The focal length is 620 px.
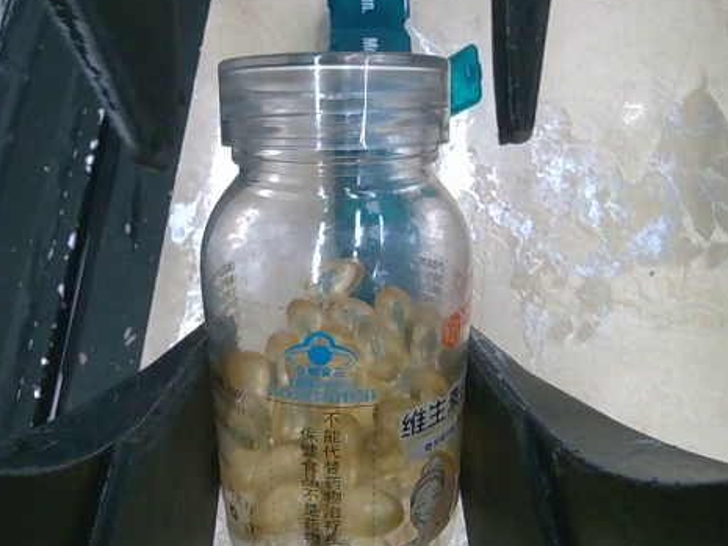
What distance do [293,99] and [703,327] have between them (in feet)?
0.91

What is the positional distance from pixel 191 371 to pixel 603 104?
0.29 metres

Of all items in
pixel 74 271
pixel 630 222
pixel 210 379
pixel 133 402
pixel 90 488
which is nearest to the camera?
pixel 90 488

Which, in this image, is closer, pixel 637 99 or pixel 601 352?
pixel 601 352

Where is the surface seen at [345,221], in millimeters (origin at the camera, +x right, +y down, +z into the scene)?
(-3, -8, 97)

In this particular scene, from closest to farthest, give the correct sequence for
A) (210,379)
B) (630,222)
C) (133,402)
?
(133,402) → (210,379) → (630,222)

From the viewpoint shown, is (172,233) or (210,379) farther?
(172,233)

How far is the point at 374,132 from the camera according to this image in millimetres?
93

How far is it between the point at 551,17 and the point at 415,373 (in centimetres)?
29.4

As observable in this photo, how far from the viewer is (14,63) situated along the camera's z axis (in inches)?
11.91

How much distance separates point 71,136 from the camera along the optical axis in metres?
0.30

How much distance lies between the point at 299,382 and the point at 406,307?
0.02 m

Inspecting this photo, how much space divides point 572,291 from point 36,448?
268 mm

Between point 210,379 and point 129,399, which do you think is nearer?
point 129,399

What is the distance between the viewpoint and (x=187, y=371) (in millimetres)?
107

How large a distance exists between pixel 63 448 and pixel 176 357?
0.04 m

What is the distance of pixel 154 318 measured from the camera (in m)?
0.28

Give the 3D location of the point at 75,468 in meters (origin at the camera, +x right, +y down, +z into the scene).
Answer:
(-0.029, 0.020, 0.062)

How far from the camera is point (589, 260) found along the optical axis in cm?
30.5

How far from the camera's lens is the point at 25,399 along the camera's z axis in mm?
271

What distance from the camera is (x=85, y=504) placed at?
62 mm

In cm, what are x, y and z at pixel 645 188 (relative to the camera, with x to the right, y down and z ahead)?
(14.3, -4.3, 31.5)

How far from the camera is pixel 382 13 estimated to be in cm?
30.0
